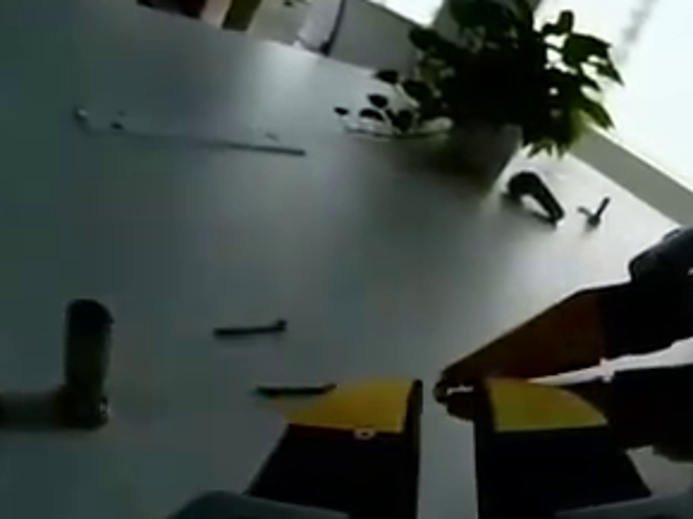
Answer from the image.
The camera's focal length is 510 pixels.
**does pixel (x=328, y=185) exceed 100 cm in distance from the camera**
No.

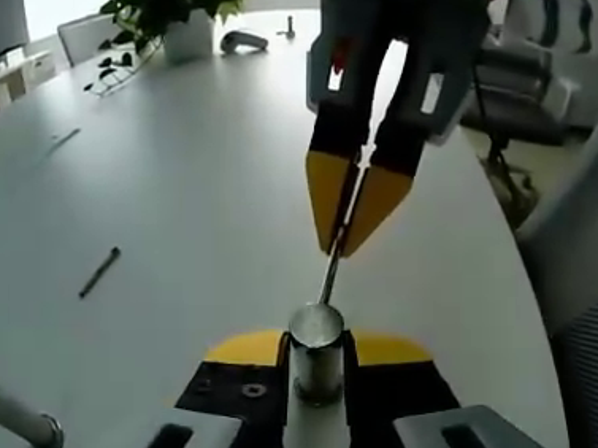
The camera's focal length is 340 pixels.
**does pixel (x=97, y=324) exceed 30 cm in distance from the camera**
No.

